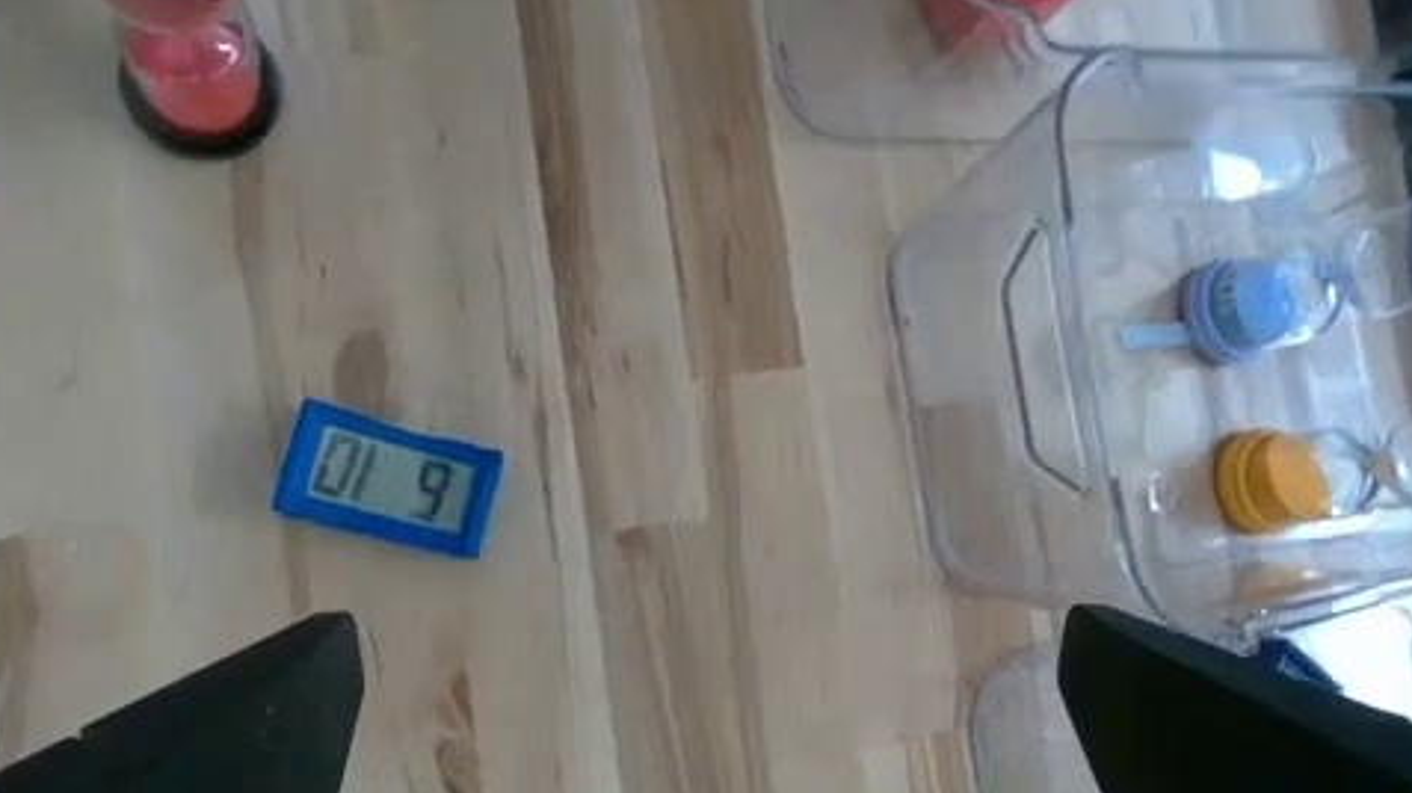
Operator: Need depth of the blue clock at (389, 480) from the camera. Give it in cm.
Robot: 29.2 centimetres
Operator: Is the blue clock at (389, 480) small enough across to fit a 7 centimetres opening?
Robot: yes
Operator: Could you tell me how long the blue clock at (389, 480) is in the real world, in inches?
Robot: 2.5 inches
